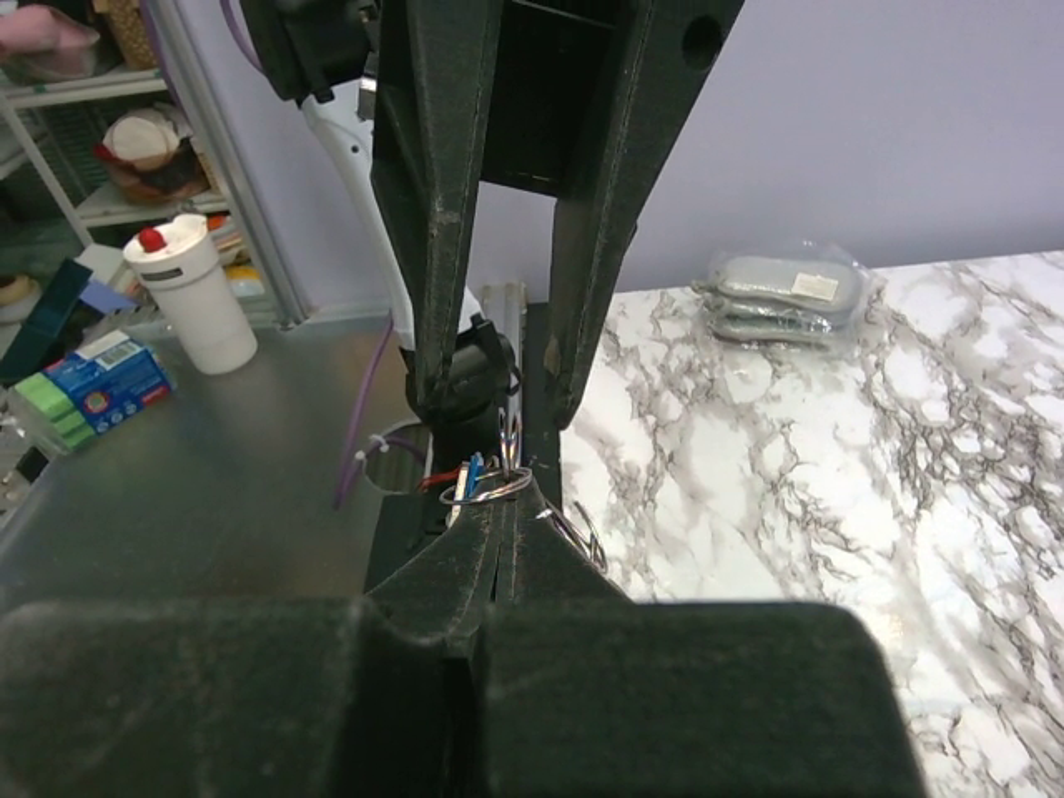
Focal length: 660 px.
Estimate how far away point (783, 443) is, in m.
0.597
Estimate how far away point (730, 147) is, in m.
0.726
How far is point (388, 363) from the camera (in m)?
0.753
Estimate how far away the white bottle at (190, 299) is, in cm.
71.7
